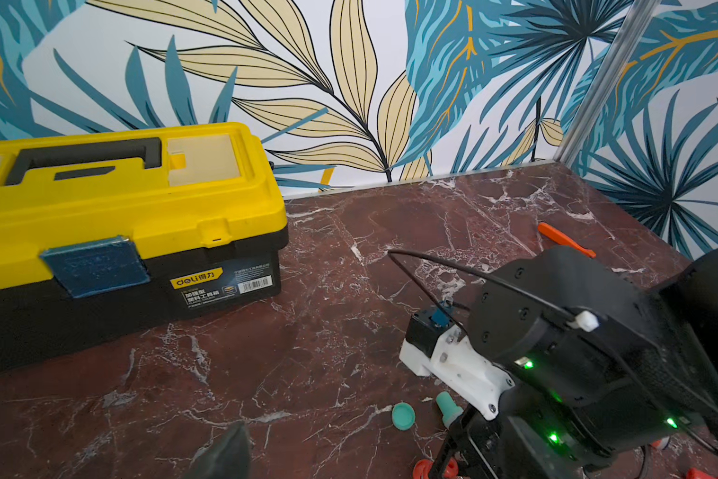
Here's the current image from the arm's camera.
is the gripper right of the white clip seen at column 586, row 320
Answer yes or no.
no
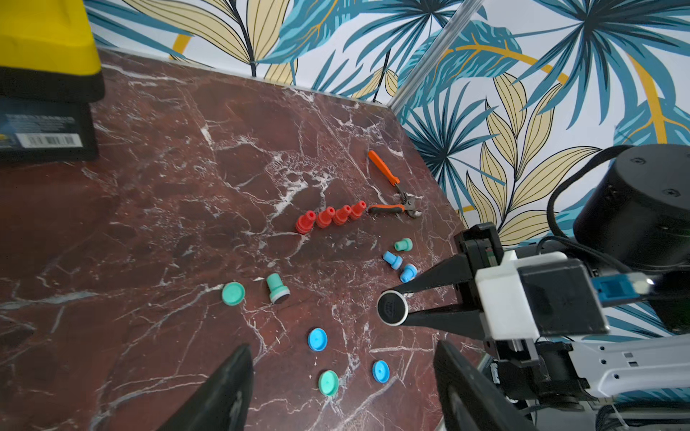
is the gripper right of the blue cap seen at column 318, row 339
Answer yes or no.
yes
